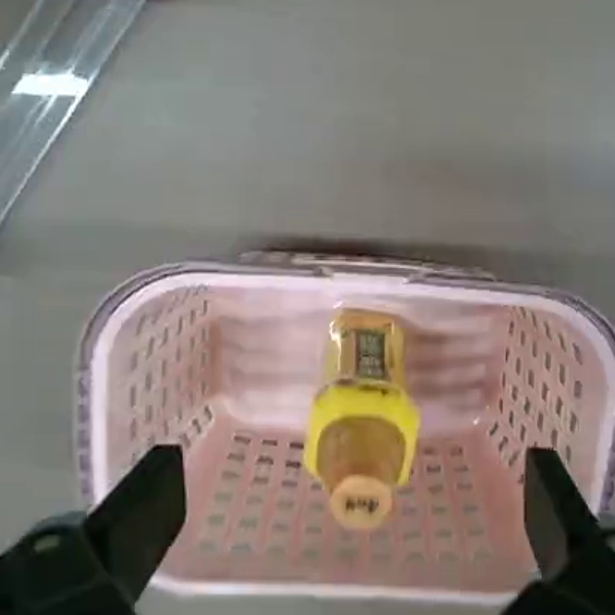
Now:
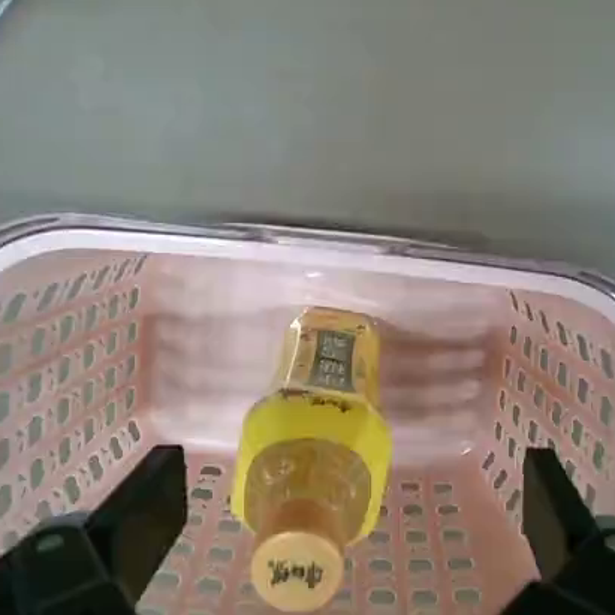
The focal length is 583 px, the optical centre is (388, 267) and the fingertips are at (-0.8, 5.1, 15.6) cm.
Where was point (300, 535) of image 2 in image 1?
[362, 479]
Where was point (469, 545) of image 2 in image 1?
[477, 494]
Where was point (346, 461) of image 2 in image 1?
[388, 431]
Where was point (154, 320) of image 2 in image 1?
[219, 323]
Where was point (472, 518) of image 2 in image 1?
[479, 473]
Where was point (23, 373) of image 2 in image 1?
[143, 371]
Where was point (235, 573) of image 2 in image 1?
[299, 516]
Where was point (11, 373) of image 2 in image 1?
[137, 372]
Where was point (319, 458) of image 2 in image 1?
[369, 429]
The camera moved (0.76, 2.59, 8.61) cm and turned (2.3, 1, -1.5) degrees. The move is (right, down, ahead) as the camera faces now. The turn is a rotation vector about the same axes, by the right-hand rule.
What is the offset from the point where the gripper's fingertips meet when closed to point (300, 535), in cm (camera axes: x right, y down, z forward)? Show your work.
Match in image 1: (362, 479)
Lens distortion: small
With the camera's turn undone = (362, 479) rotated by (-2.3, -1, 1.5) degrees = (345, 505)
Parallax in x = 345 − 300 = 45 px
Pixels from centre = 345 − 388 = -43 px
Depth = (focal length × move right − pixels from centre × move ahead) / parallax = (583 × 0.76 − (-43) × 8.61) / 45 = (443.08 − (-370.23)) / 45 = 813.31 / 45 = 18.1 cm
Right of the camera = (x − centre x) × depth / focal length = (300 − 388) × 18.1 / 583 = -2.7 cm
Down from the camera = (y − centre y) × depth / focal length = (535 − 267) × 18.1 / 583 = 8.3 cm
Offset = (right, down, depth) − fingertips = (-2.7, 8.3, 18.1) − (-0.8, 5.1, 15.6) = (-1.9, 3.2, 2.5) cm
Would the fingertips close on that exact spot? no
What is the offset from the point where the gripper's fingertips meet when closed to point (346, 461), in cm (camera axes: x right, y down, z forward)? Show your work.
Match in image 1: (388, 431)
Lens distortion: small
With the camera's turn undone = (388, 431) rotated by (-2.3, -1, 1.5) degrees = (373, 456)
Parallax in x = 373 − 346 = 27 px
Pixels from centre = 373 − 388 = -15 px
Depth = (focal length × move right − pixels from centre × move ahead) / parallax = (583 × 0.76 − (-15) × 8.61) / 27 = (443.08 − (-129.15)) / 27 = 572.23 / 27 = 21.2 cm
Right of the camera = (x − centre x) × depth / focal length = (346 − 388) × 21.2 / 583 = -1.5 cm
Down from the camera = (y − centre y) × depth / focal length = (461 − 267) × 21.2 / 583 = 7.1 cm
Offset = (right, down, depth) − fingertips = (-1.5, 7.1, 21.2) − (-0.8, 5.1, 15.6) = (-0.7, 2.0, 5.6) cm
Would the fingertips close on that exact spot? no
